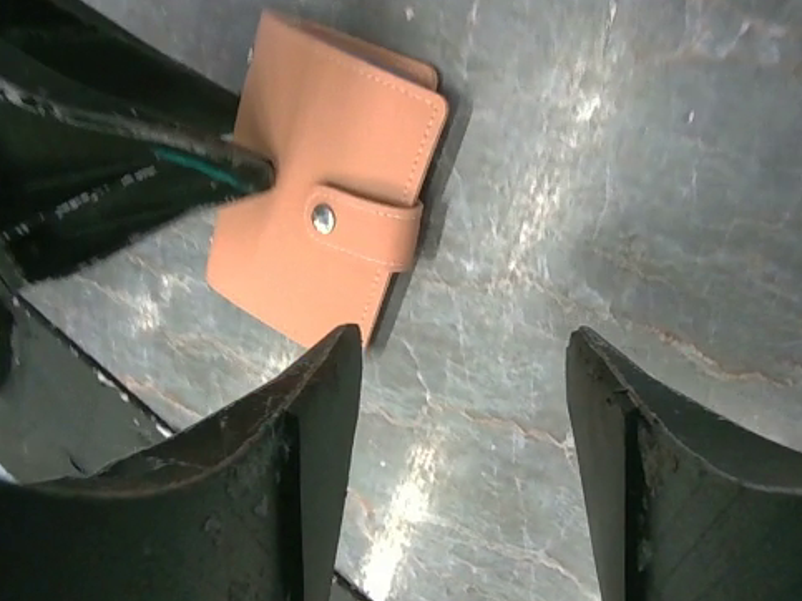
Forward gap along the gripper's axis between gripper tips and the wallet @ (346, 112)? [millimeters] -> 88 millimeters or so.
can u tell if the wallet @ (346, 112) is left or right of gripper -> I'm going with left.
